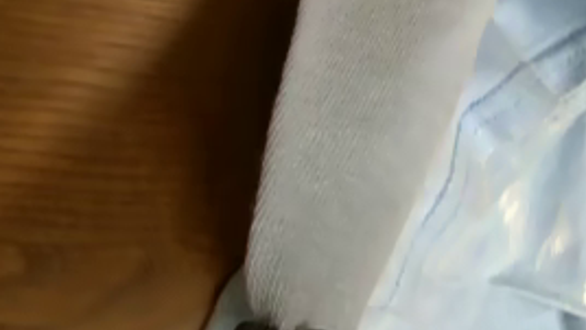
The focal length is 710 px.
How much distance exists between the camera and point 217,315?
0.772ft

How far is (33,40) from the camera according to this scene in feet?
0.707

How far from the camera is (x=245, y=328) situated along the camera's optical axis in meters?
0.094

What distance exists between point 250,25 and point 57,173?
0.077m

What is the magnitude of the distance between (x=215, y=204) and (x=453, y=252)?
0.084 m

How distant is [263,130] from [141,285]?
0.063 m

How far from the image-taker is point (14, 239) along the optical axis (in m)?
0.220

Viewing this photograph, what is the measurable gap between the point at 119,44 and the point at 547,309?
175 millimetres

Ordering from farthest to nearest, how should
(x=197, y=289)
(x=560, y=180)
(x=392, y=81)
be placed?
(x=560, y=180)
(x=197, y=289)
(x=392, y=81)

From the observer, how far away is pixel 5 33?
214mm

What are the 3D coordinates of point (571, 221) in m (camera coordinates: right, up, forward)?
(0.099, -0.020, 0.255)

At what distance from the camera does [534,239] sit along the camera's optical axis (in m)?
0.254

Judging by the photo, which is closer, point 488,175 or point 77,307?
point 77,307

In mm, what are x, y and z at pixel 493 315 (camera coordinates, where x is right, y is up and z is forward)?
(71, -53, 256)

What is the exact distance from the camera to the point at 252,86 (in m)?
0.231

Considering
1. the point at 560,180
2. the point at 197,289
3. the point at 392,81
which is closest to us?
the point at 392,81

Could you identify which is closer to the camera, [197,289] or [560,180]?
[197,289]

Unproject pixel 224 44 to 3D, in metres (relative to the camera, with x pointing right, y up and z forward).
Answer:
(-0.022, 0.039, 0.228)

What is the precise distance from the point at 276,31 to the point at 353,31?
30 mm

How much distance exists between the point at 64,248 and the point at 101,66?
5.8 centimetres

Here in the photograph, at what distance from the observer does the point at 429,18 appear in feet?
0.712

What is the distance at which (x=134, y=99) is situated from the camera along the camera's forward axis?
0.734ft
